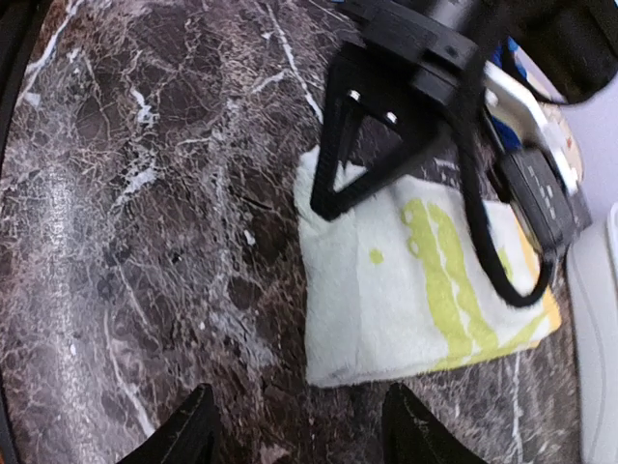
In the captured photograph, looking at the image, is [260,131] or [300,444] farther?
[260,131]

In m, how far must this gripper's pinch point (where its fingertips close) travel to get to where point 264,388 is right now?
0.064

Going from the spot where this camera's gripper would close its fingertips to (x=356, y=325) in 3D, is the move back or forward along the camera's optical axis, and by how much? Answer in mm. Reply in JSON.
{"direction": "forward", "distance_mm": 67}

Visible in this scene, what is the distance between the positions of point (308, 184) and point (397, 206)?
0.057m

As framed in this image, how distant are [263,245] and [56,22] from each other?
8.67 inches

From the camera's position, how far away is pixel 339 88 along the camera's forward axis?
146 mm

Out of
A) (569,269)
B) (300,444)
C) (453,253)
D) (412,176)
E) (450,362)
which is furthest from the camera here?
(569,269)

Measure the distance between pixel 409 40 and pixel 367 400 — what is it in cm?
17.8

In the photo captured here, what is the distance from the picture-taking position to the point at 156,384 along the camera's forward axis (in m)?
0.131

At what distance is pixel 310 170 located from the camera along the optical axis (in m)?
0.190

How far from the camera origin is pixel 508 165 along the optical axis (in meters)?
0.122

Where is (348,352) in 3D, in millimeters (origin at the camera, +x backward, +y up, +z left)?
(-151, -57, -23)

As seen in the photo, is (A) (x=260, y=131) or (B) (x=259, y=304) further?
(A) (x=260, y=131)

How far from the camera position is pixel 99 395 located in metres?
0.118

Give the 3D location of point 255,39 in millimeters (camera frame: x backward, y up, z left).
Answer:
(-219, 145, 34)

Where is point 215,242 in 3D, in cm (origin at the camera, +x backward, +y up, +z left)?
(-16.3, -0.5, 4.2)

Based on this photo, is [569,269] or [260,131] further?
[569,269]

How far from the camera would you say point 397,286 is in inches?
7.06

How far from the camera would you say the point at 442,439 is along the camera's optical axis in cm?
6.0

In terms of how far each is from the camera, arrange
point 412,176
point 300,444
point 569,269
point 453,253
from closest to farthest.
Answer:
point 300,444, point 453,253, point 412,176, point 569,269

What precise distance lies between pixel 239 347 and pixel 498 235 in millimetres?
217

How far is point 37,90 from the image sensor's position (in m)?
0.143

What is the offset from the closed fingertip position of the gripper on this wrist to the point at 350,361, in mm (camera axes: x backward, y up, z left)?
(-56, -10, -24)

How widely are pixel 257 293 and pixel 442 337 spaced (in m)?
0.112

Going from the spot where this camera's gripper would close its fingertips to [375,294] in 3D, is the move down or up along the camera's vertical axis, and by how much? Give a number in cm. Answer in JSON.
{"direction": "up", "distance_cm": 1.9}

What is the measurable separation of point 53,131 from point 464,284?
269 mm

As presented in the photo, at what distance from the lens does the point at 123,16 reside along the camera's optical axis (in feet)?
0.593
